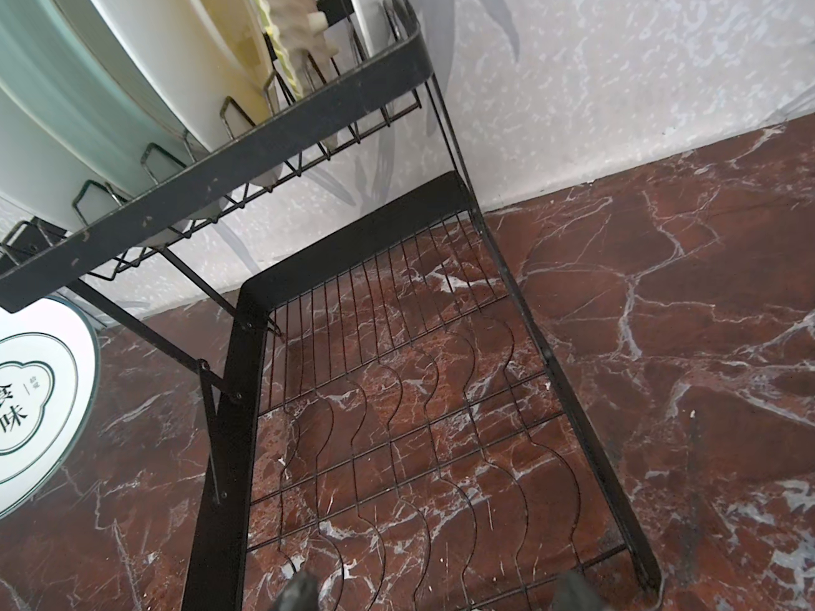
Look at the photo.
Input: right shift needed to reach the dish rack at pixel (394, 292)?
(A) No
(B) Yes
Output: A
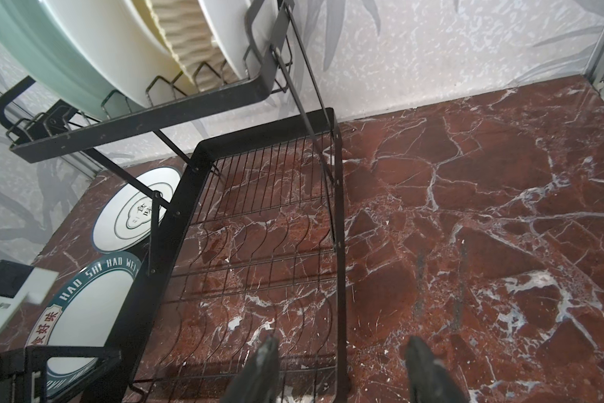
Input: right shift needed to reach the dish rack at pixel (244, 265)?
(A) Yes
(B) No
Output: B
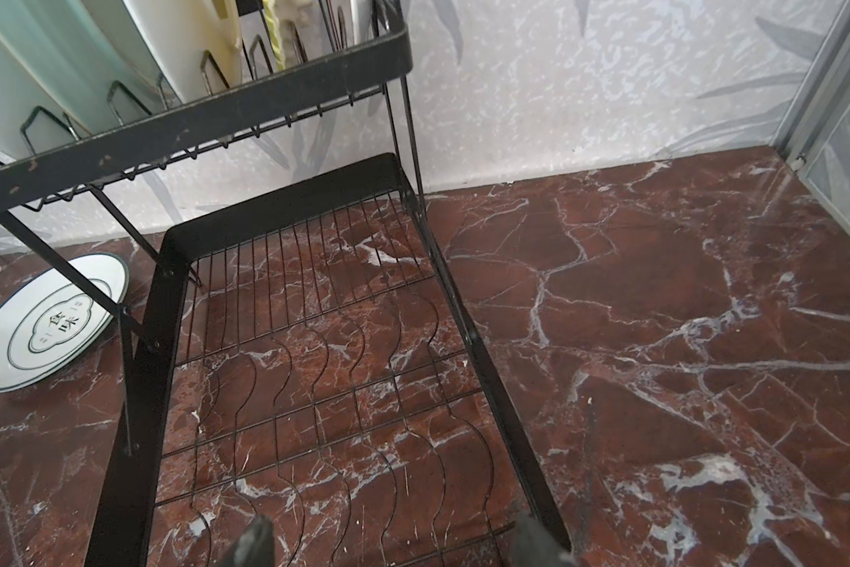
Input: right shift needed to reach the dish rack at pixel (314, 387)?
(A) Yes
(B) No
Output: B
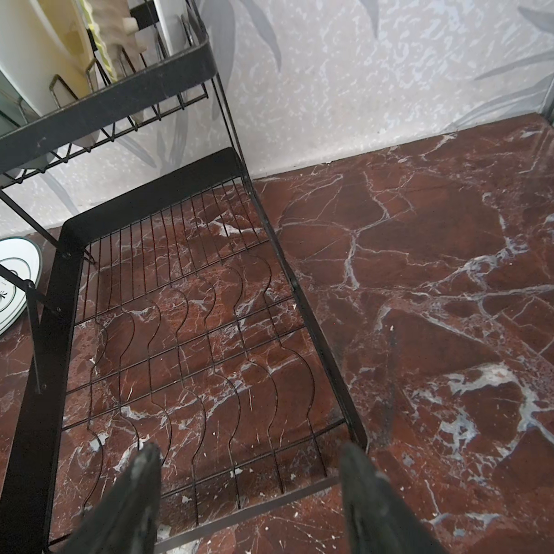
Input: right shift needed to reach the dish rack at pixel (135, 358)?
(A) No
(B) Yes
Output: A
